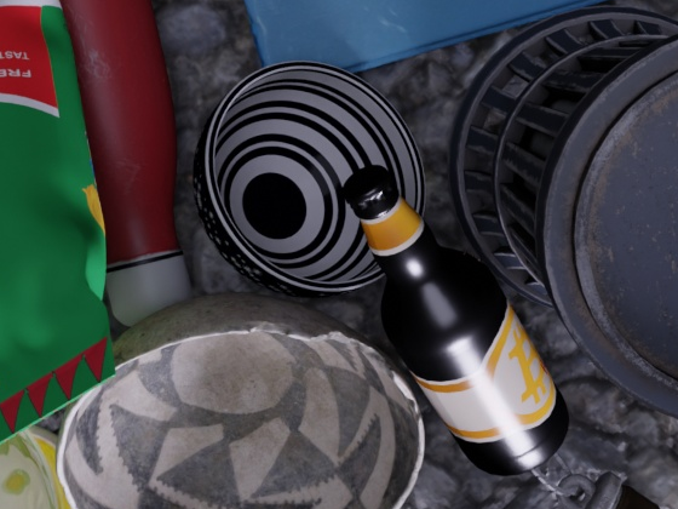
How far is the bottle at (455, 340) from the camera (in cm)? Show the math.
Edge pixels: (359, 169), (533, 469)
True size ~ 16.8 cm
Size in the image = sqrt((533 - 359)**2 + (469 - 169)**2) = 347 px
Focal length ~ 1110 px
Distance = focal length * true size / size in the image = 1110 * 16.8 / 347 = 53.7 cm
